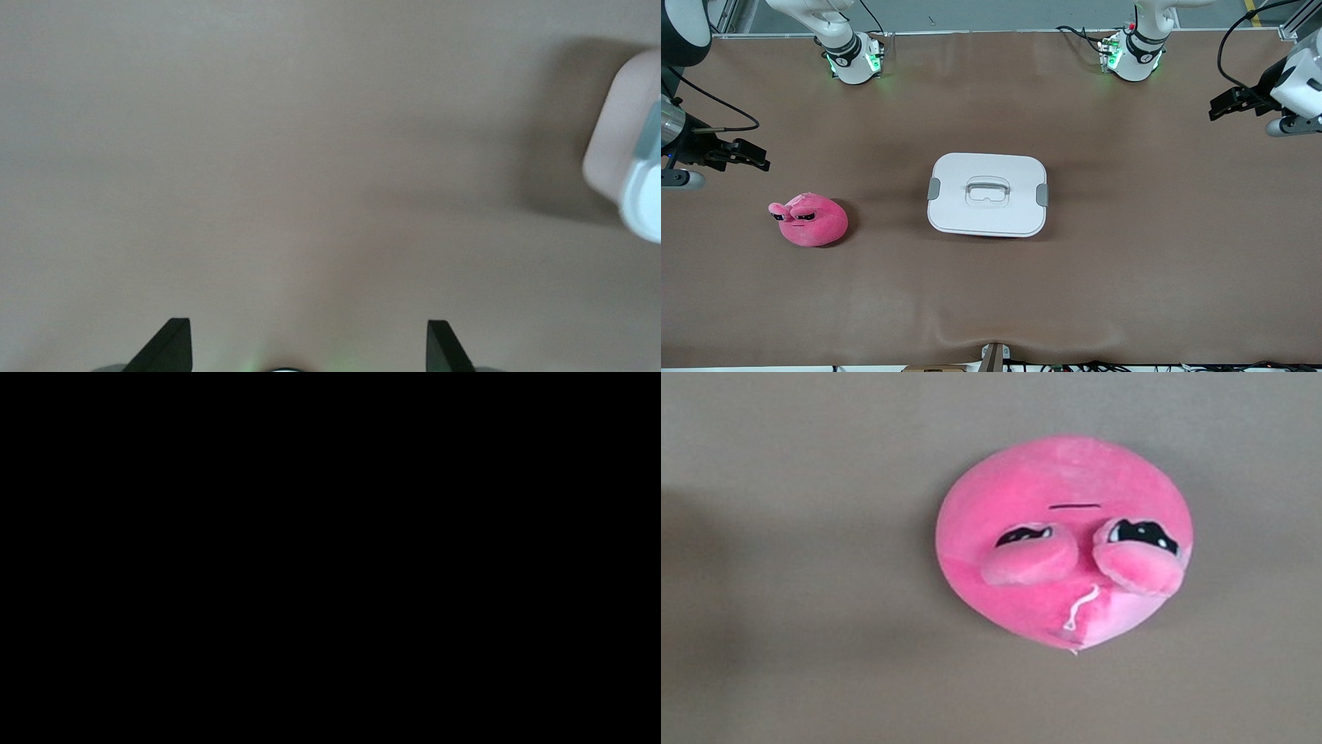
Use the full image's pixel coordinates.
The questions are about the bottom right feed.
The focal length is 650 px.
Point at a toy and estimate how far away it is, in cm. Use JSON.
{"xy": [1064, 545], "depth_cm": 38.4}
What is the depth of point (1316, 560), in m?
0.554
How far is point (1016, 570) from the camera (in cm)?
38.3
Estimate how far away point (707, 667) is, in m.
0.591
